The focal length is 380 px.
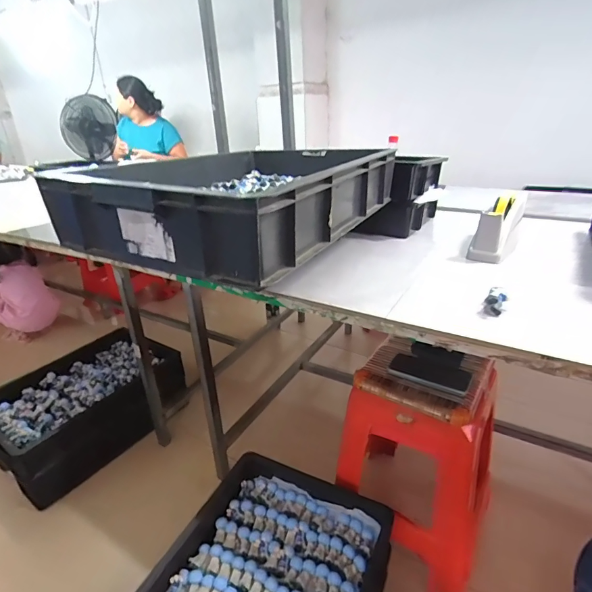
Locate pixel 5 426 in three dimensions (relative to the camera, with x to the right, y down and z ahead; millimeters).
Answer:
(-922, 414, 1214)

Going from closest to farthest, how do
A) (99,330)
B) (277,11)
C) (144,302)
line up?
(277,11), (144,302), (99,330)

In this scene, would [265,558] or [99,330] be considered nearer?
[265,558]

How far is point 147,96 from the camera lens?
2.29 metres

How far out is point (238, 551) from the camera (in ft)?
2.78

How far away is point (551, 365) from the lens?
500mm

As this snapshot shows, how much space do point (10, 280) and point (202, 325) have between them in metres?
1.46

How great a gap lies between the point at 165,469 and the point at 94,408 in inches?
12.16

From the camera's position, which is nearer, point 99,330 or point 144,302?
point 144,302

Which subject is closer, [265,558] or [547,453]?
[265,558]

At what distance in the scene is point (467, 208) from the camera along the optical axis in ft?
4.15

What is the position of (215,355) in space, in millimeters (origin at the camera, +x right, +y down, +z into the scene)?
(-367, 272, 1740)

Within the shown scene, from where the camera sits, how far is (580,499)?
1138 mm

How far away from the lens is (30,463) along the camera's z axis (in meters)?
1.10

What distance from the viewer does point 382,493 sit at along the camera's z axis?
3.934ft

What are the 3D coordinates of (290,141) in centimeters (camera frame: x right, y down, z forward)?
(-1.7, -52.4, 130.1)

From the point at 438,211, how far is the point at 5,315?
2.06 m

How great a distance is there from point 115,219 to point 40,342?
1873 millimetres

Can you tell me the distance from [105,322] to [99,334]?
16.5 cm

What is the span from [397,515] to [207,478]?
0.61 m

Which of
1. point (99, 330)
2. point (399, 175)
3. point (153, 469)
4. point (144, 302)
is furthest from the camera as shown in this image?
point (99, 330)

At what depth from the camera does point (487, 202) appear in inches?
51.35

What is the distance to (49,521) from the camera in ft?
3.64
